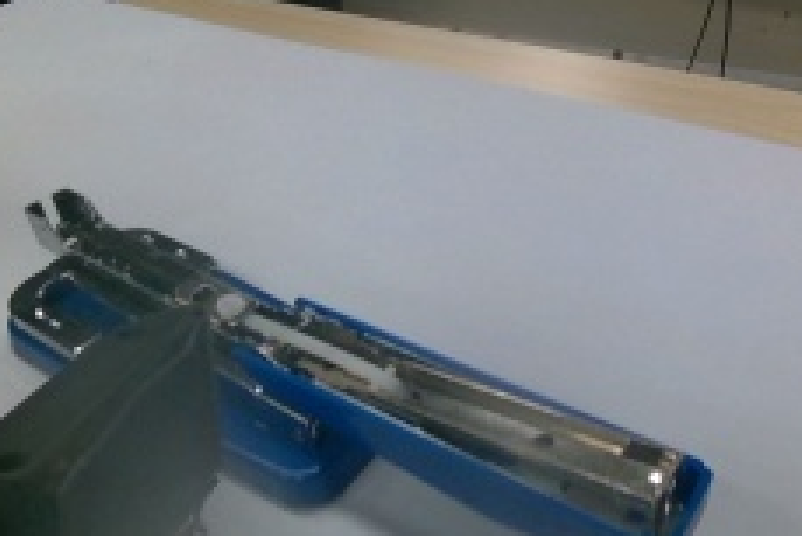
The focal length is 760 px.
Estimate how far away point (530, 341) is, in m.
0.23
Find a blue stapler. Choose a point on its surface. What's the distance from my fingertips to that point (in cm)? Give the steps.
Where the fingertips would meet: pixel (528, 334), depth ≈ 11.2 cm
Blue stapler: pixel (341, 397), depth ≈ 17.5 cm
Forward = object depth - fingertip depth = 17.5 - 11.2 = 6.3 cm
Right of the fingertips ≈ -3.8 cm
Down from the fingertips ≈ 1.8 cm
Total distance = √(forward² + right² + down²) = √(6.3² + (-3.8)² + 1.8²) = 7.6 cm
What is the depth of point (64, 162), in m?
0.34
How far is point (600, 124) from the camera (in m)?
0.34
